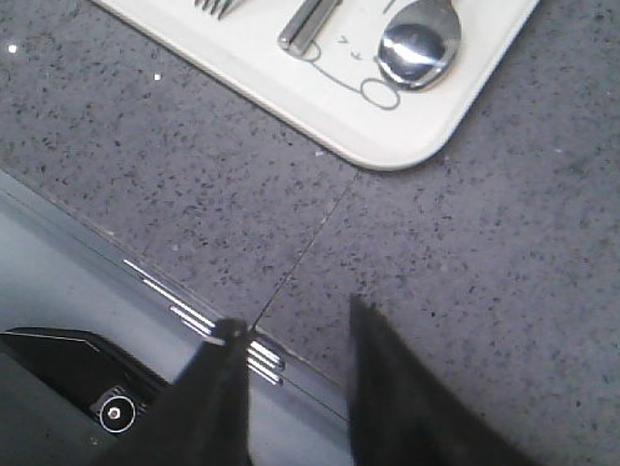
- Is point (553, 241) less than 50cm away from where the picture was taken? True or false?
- true
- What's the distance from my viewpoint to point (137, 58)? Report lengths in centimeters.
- In this image, the depth of point (137, 58) is roughly 29.6cm.
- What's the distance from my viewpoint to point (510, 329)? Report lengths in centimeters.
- The camera sees point (510, 329) at a depth of 26.9cm.
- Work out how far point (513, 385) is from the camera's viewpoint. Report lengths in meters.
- Point (513, 385) has a depth from the camera of 0.262m.
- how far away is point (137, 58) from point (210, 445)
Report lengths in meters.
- A straight line from point (210, 445) to point (137, 58) would be 0.252m long.
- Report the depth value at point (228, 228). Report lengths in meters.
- The distance from the camera to point (228, 228) is 0.275m.
